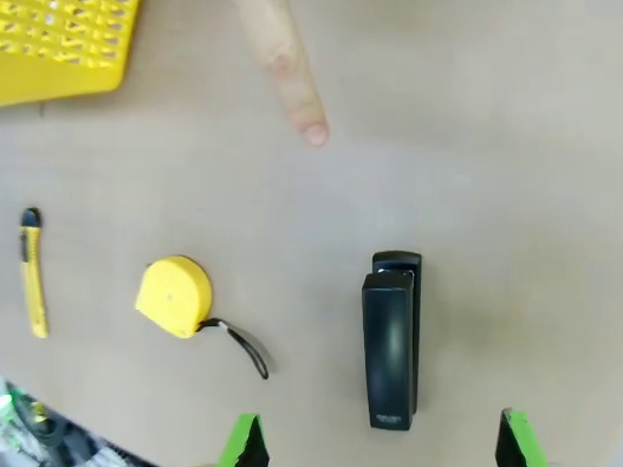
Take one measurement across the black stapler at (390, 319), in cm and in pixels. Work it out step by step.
Real span ≈ 11.9 cm
Edges: (387, 429), (392, 251)
Span in pixels = sqrt((392 - 387)^2 + (429 - 251)^2) = 178 px
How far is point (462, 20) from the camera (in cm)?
23.9
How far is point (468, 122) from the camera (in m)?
0.258
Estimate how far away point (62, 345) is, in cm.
38.0
